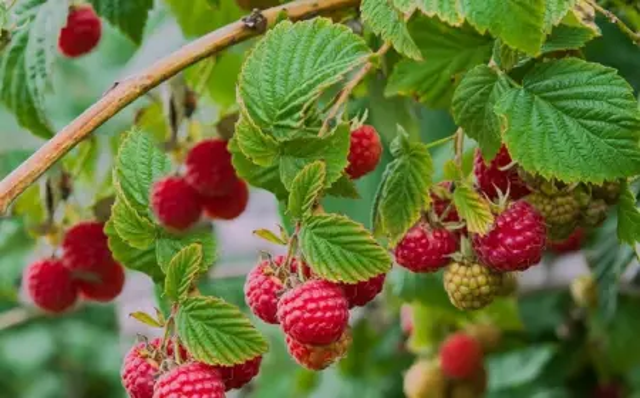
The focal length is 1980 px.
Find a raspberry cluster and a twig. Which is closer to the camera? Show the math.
Raspberry cluster: at (76, 272), depth ≈ 72.3 cm
Twig: at (350, 88), depth ≈ 60.9 cm
Comparison: 60.9 < 72.3
Closer: twig
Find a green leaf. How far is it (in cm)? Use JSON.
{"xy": [296, 71], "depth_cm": 57.4}
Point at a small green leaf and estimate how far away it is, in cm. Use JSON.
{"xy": [481, 107], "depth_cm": 58.9}
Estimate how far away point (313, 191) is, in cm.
56.0
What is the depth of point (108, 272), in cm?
71.9
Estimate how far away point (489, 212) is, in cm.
59.2
